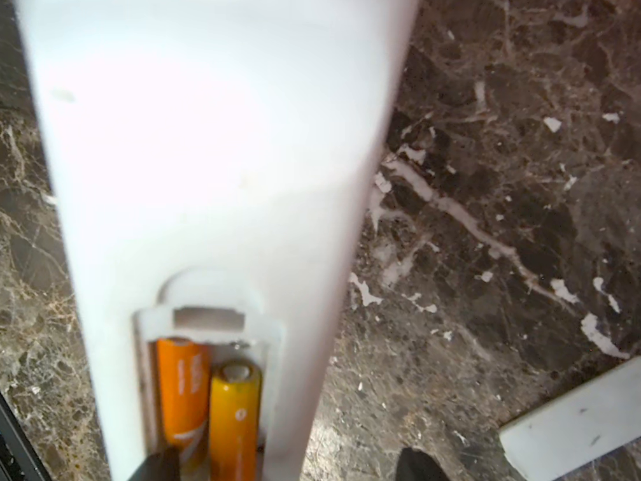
Operator: Which has the larger depth value, the spot at column 112, row 300 or the spot at column 440, row 251?
Robot: spot at column 440, row 251
Operator: What's the depth of the spot at column 326, row 301 in this frame in centimeters? Number only.
Robot: 7.2
Operator: Depth estimate for the spot at column 597, row 172, please. Use centimeters. Number only.
Robot: 17.3
Operator: Work out how far the spot at column 4, row 59 is from the camera's viewpoint. Use centimeters. Number only.
Robot: 19.0
